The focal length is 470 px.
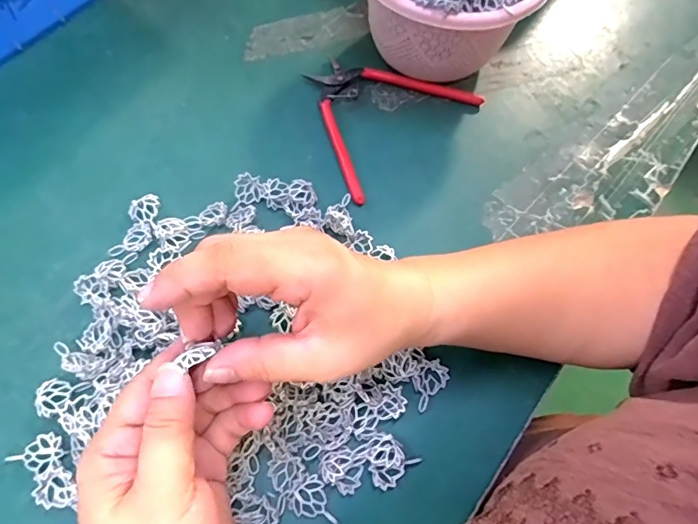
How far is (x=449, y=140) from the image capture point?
1.293ft

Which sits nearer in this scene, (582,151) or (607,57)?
(582,151)

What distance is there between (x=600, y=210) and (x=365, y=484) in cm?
26.9

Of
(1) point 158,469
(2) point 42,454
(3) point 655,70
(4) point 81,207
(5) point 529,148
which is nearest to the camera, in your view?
(1) point 158,469

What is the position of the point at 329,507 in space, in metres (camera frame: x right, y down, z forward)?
(-0.011, 0.138, 0.265)

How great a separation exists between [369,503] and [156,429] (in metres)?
0.137

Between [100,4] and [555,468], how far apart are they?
0.519m

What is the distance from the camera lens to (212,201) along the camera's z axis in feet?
1.148

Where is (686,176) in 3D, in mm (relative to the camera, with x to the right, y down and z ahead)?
(886, -225, 1281)

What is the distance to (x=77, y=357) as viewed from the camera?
286 mm

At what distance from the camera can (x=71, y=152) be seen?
364mm

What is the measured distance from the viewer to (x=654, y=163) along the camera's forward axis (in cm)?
39.6

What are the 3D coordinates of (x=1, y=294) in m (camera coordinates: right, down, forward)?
(-0.236, 0.022, 0.310)

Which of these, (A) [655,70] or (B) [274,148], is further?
(A) [655,70]

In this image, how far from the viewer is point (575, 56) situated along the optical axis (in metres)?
0.441

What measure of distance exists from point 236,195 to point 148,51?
179 millimetres

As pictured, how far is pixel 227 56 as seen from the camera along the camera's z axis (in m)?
0.419

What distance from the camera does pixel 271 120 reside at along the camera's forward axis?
0.390 metres

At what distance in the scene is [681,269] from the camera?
26.0cm

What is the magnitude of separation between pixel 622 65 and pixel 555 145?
4.97 inches

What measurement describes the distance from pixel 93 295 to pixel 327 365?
19.1cm

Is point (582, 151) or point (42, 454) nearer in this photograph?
point (42, 454)

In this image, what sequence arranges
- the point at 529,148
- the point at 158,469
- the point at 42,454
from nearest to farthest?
the point at 158,469
the point at 42,454
the point at 529,148
